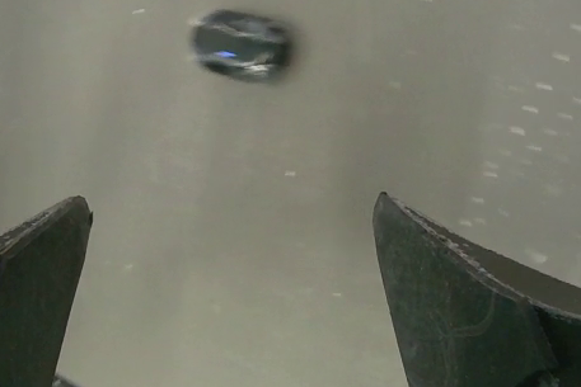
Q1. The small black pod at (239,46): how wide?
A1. approx. 3.9cm

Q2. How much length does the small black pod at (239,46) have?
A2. approx. 6.1cm

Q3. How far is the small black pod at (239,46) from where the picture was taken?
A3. approx. 29.0cm

